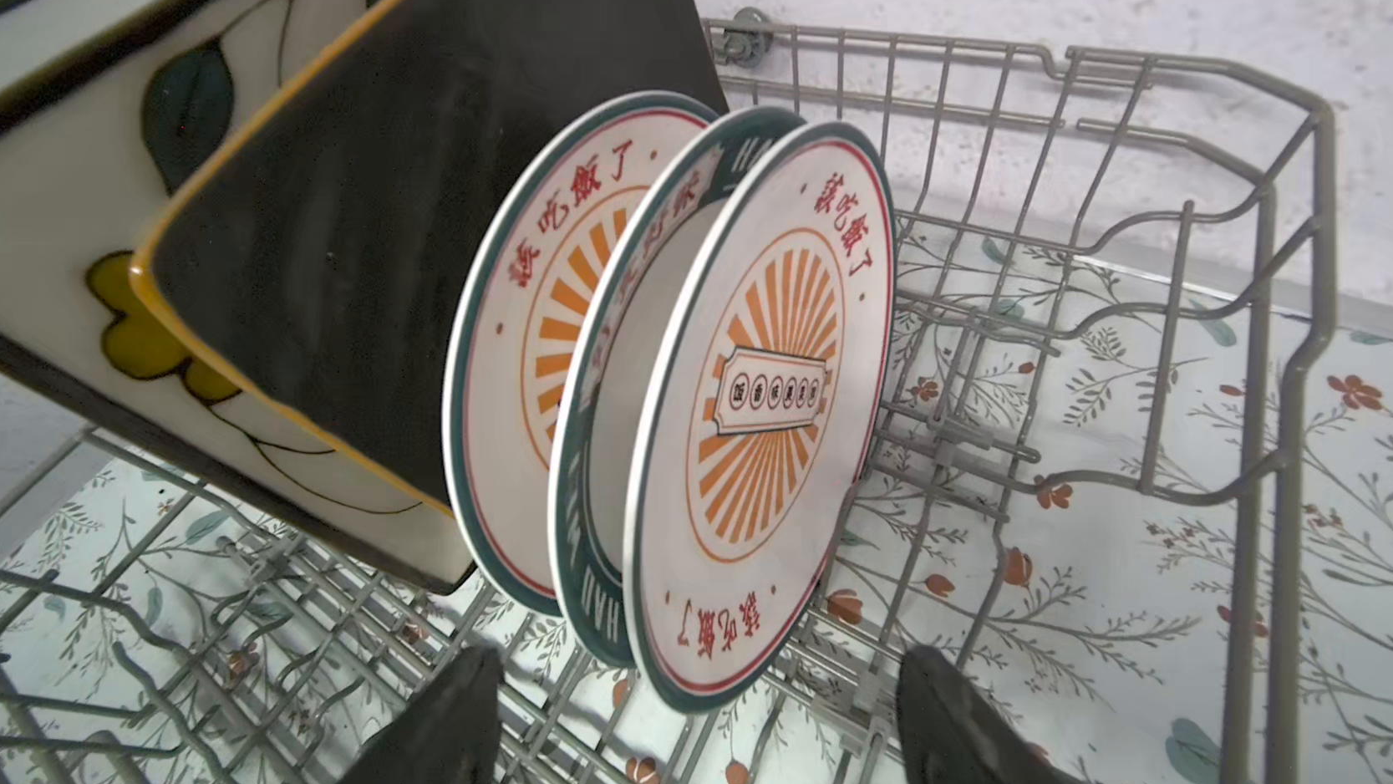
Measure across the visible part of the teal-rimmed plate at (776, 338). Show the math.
Physical span ≈ 16.2 cm
Edges: (682, 709), (832, 122)
Apparent span = √((832 - 682)² + (709 - 122)²) = 606 px
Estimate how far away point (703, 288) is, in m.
0.130
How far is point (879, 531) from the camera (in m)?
0.259
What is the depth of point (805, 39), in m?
0.351
